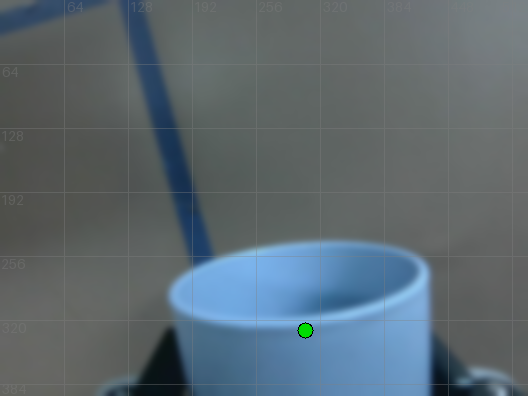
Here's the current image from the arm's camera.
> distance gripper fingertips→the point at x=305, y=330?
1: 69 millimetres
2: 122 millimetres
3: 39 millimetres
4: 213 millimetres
1
